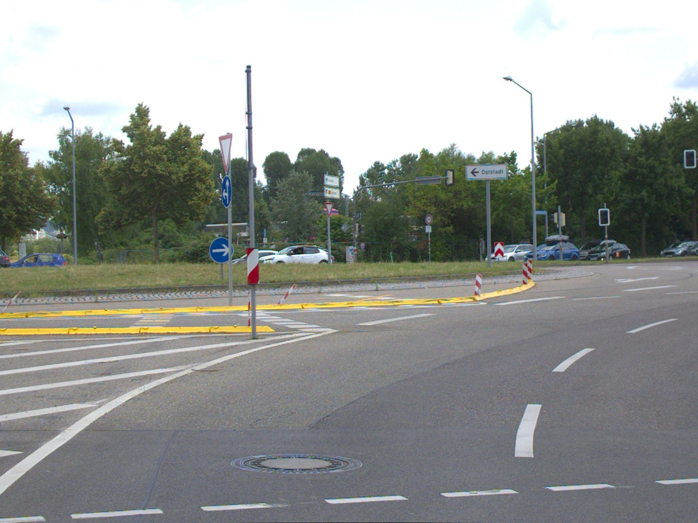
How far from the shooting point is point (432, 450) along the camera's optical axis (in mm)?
10474

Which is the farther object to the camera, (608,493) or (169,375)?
(169,375)

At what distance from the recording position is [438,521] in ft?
25.8

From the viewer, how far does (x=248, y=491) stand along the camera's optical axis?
8732 mm

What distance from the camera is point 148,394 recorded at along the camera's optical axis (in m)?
13.7

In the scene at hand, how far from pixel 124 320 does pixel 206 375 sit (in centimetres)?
874

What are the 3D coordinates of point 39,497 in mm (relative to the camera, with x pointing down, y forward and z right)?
(1325, 8441, -1749)

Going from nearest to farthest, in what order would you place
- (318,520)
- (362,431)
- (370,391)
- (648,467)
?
(318,520) < (648,467) < (362,431) < (370,391)

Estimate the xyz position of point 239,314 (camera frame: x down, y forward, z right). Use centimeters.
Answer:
(90, 2535, -186)

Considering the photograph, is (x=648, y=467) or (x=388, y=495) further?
(x=648, y=467)

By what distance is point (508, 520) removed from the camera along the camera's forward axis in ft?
26.3

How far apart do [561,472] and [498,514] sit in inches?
64.9

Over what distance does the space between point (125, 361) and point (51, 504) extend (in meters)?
8.80

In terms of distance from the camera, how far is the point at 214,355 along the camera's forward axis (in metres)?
17.8

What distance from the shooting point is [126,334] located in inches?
835

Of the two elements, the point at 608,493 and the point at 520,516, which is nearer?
the point at 520,516

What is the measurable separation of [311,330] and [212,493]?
43.1ft

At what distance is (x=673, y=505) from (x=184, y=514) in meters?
2.73

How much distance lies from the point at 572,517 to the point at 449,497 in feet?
2.68

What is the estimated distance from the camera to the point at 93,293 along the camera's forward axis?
104 ft

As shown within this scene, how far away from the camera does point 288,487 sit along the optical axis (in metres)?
8.88

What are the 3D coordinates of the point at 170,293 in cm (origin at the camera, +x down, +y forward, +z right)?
(67, 3125, -373)

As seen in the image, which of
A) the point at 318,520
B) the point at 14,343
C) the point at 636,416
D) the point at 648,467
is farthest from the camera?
the point at 14,343
